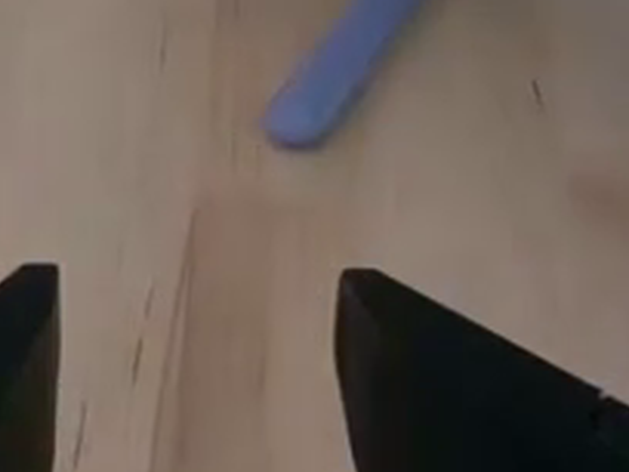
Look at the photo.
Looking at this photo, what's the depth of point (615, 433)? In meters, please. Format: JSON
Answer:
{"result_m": 0.075}
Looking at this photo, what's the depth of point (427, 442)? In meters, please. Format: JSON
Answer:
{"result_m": 0.088}
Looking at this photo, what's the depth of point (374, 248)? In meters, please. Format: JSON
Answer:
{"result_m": 0.245}
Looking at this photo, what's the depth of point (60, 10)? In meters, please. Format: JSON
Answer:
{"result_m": 0.285}
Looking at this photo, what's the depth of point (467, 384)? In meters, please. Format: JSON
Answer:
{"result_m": 0.082}
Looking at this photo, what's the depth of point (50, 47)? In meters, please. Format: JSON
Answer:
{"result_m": 0.277}
